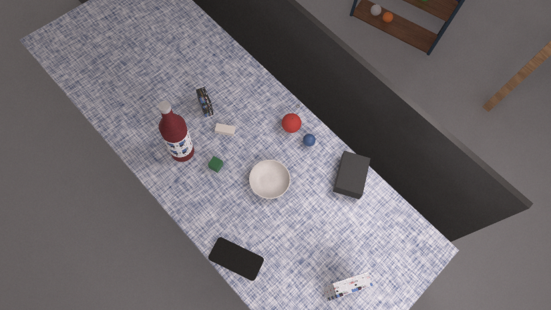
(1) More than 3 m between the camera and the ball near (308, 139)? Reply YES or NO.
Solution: NO
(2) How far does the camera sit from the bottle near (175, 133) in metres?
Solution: 1.15 m
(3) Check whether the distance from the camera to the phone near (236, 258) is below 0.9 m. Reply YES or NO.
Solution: NO
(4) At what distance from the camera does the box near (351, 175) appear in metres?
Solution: 1.28 m
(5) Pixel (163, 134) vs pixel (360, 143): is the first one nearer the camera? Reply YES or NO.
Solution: YES
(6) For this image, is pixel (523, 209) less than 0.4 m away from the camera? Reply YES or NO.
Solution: NO
